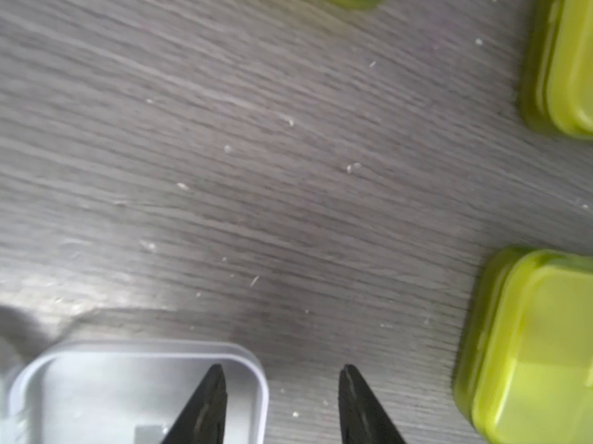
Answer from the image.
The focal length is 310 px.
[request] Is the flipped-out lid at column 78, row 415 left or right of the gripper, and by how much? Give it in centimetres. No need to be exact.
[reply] Left by 7 centimetres.
